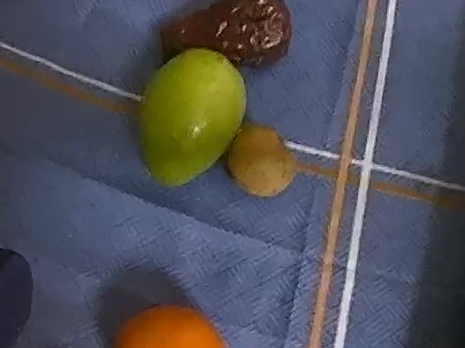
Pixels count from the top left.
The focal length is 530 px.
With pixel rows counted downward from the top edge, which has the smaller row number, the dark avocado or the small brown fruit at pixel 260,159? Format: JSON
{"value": "the dark avocado"}
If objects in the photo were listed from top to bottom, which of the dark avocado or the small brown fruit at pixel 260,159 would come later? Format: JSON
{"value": "the small brown fruit"}
